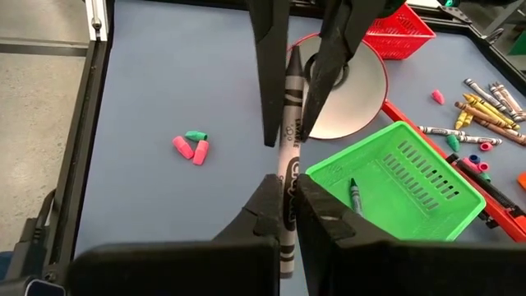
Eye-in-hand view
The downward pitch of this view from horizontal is 53°.
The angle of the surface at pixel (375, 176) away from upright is 88°.
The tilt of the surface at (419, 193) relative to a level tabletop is 77°.
